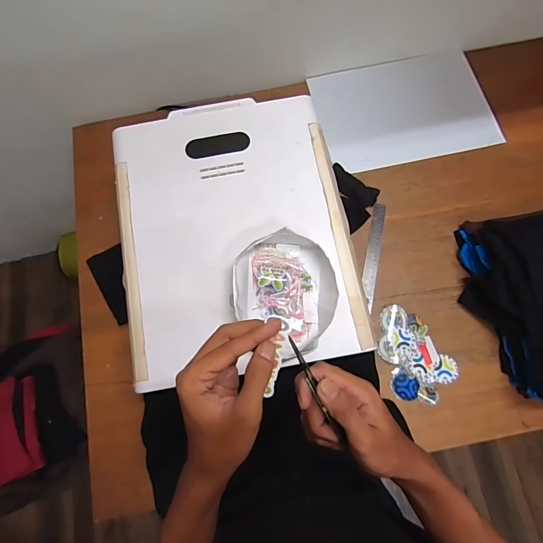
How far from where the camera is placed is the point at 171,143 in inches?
26.41

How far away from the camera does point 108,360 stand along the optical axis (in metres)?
0.72

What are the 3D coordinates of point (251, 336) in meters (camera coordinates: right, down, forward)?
(-0.017, 0.054, 0.295)

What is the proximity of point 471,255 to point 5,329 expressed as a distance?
6.021 ft

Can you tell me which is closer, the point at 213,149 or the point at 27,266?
the point at 213,149

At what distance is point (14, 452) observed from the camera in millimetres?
777

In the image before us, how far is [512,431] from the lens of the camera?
0.70 m

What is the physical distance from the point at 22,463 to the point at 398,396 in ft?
2.78

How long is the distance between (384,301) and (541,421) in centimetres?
36.7

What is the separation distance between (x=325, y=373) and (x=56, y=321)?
1.65 metres

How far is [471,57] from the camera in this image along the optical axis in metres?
0.96

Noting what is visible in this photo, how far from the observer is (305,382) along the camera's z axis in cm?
32.3

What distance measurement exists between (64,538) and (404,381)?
1427mm

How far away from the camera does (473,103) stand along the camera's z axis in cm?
90.0

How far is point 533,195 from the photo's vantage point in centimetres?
84.8

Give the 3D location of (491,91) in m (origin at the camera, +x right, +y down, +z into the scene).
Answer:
(0.566, -0.466, 0.946)

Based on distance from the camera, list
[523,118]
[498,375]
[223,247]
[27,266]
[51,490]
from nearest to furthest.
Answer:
1. [223,247]
2. [498,375]
3. [523,118]
4. [51,490]
5. [27,266]

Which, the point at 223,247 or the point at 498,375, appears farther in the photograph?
the point at 498,375

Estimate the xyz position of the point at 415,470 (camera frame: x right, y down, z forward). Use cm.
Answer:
(13.1, 18.2, 32.6)

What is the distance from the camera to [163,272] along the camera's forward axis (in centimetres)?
60.6

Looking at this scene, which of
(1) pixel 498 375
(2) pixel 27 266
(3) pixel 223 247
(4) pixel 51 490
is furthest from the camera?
(2) pixel 27 266

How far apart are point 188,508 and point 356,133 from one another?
0.94 metres

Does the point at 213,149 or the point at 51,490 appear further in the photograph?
the point at 51,490
